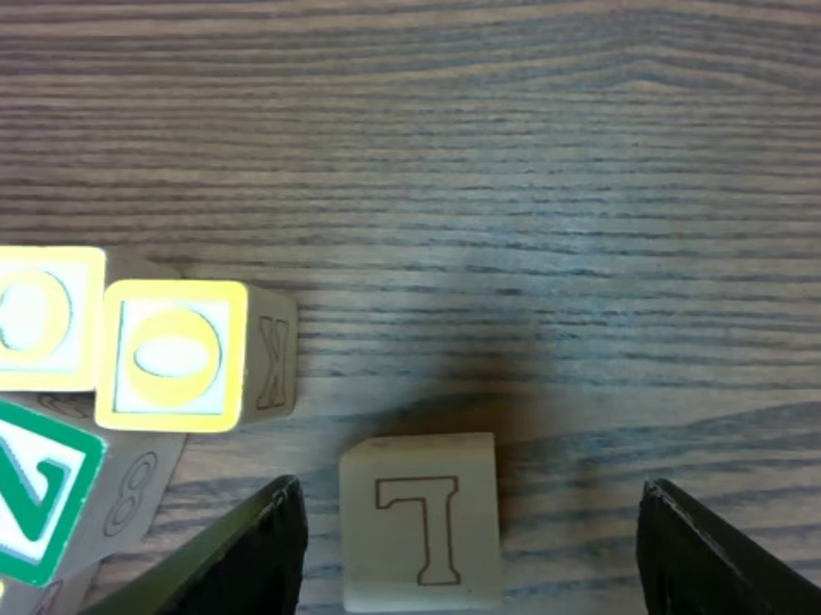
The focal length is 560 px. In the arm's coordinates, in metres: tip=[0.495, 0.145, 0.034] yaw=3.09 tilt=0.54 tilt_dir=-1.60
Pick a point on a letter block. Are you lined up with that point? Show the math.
Letter block: at (418, 480)
Going straight down, the gripper lands at: (468, 494)
Error right in the picture ≈ -0.010 m
Error up in the picture ≈ 0.002 m
Picture right, in the arm's axes = (cos(yaw), sin(yaw)) = (cos(3.09), sin(3.09)) = (-0.999, 0.052)
Picture up, in the arm's axes = (-sin(yaw), cos(yaw)) = (-0.052, -0.999)
Move = error right × picture right + error up × picture up = -0.010 × (-0.999, 0.052) + 0.002 × (-0.052, -0.999) = (0.010, -0.003) m
Goal = tip + move = (0.495, 0.145) + (0.010, -0.003) = (0.505, 0.142) m
Length of the move = √(0.010² + (-0.003)²) = 0.010 m
Lined up (within 0.02 m)? 0.010 < 0.02, so yes
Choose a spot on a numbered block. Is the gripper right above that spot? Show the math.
Numbered block: at (35, 287)
Going straight down, the gripper lands at: (468, 494)
Error right in the picture ≈ -0.089 m
Error up in the picture ≈ 0.039 m
Picture right, in the arm's axes = (cos(yaw), sin(yaw)) = (cos(3.09), sin(3.09)) = (-0.999, 0.052)
Picture up, in the arm's axes = (-sin(yaw), cos(yaw)) = (-0.052, -0.999)
Move = error right × picture right + error up × picture up = -0.089 × (-0.999, 0.052) + 0.039 × (-0.052, -0.999) = (0.087, -0.044) m
Goal = tip + move = (0.495, 0.145) + (0.087, -0.044) = (0.582, 0.101) m
Length of the move = √(0.087² + (-0.044)²) = 0.097 m
Lined up (within 0.02 m)? 0.097 ≥ 0.02, so no
